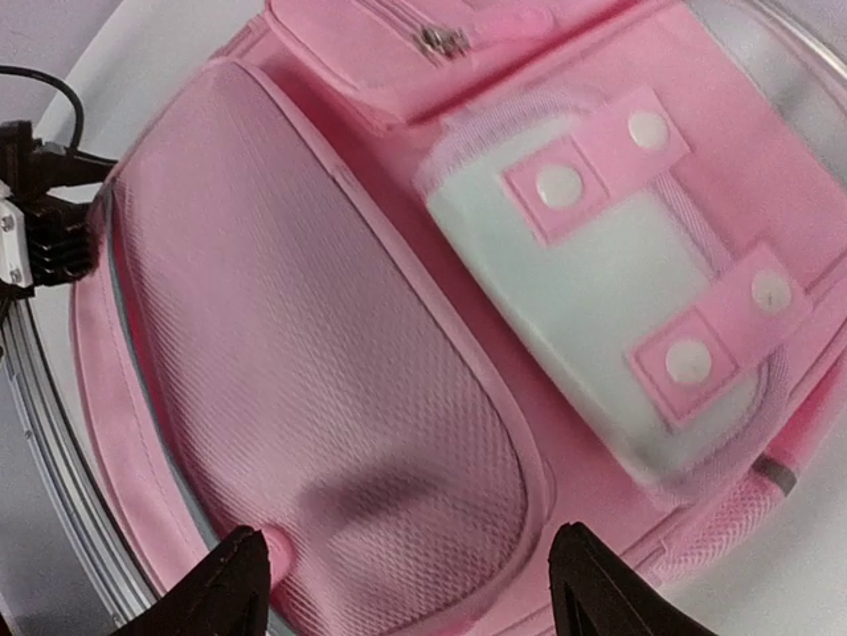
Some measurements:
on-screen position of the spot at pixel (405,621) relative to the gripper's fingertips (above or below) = Below
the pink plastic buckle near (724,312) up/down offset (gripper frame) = Up 40 mm
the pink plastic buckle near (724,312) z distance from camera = 111 mm
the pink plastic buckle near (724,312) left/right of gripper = Right
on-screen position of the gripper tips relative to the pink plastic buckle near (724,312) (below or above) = Below
